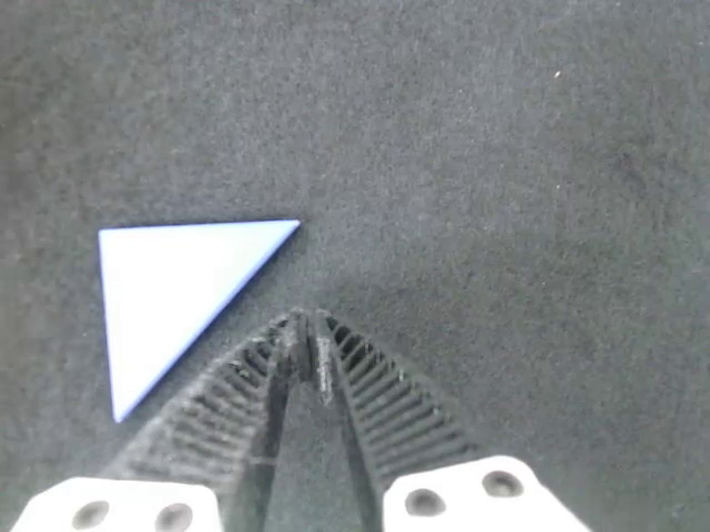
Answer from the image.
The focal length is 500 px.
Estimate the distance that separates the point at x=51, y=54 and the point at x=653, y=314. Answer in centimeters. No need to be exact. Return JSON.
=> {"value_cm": 18}
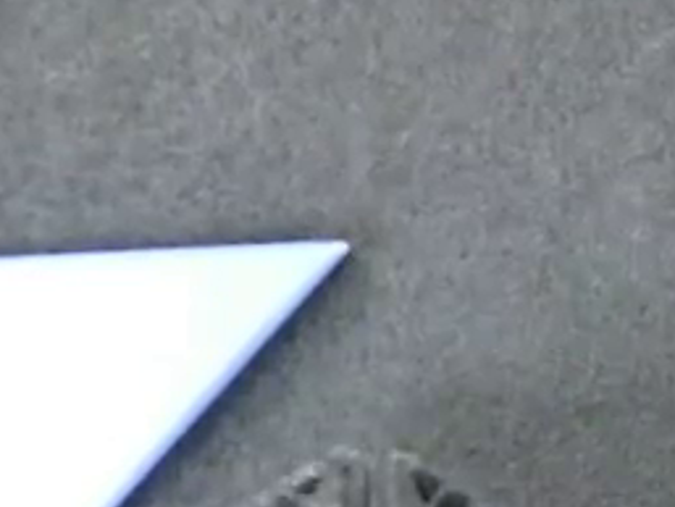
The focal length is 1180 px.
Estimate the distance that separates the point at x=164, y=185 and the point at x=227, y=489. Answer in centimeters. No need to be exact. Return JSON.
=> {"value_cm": 4}
